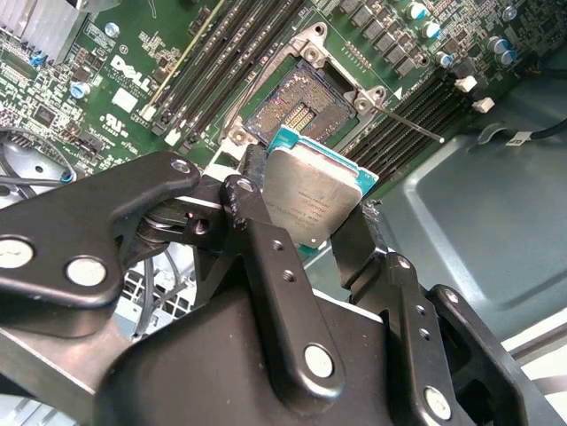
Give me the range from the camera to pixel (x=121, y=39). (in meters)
0.211 m
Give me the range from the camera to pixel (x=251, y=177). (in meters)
0.120 m
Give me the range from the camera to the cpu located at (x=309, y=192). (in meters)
0.144 m
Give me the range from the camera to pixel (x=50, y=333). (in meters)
0.058 m
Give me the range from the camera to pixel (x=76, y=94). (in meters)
0.220 m
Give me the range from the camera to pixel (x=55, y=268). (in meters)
0.058 m
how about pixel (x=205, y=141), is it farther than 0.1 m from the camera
Yes
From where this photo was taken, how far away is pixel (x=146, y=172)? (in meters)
0.093 m
